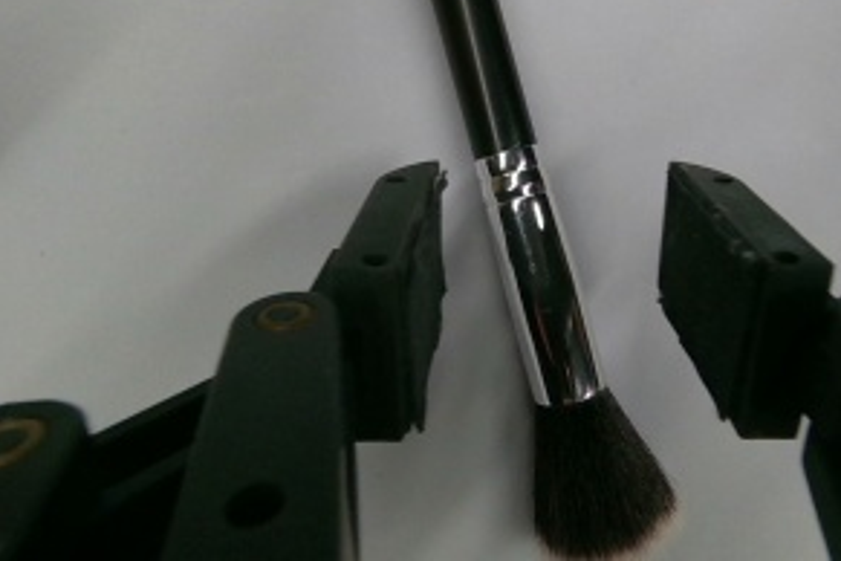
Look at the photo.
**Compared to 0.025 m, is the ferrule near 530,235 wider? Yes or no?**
No

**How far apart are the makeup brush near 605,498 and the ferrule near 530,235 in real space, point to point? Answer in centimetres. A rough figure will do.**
About 5 cm

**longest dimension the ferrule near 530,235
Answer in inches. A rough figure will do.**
About 2 in

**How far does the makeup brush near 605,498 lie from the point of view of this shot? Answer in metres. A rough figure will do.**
About 0.11 m

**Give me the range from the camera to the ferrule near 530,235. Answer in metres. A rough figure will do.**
About 0.11 m

